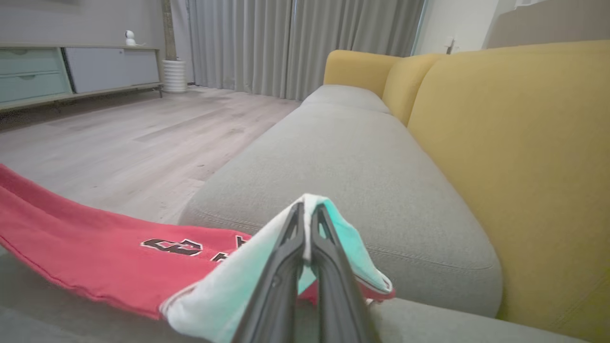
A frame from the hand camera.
The estimated depth of the surface at column 478, row 222 from the camera is 47 cm.
The range from the camera to the white ribbed pot @ column 174, row 76 is 278 cm.
From the viewpoint of this photo, the low sideboard @ column 71, row 71 is 163 cm away.
Taking the yellow backrest @ column 514, row 152 as the reference, the surface at column 110, row 20 is farther away by 171 cm.
The straight-line distance between the low sideboard @ column 71, row 71 and the yellow backrest @ column 514, row 152 is 255 cm.
